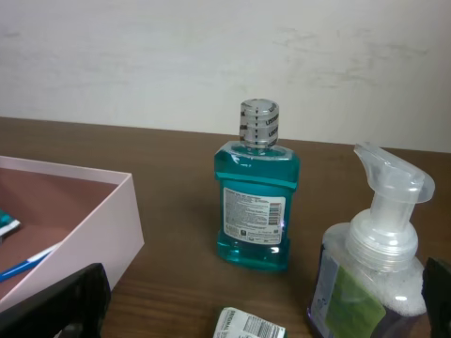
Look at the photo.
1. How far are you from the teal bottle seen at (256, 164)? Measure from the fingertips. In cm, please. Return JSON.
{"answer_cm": 16.6}
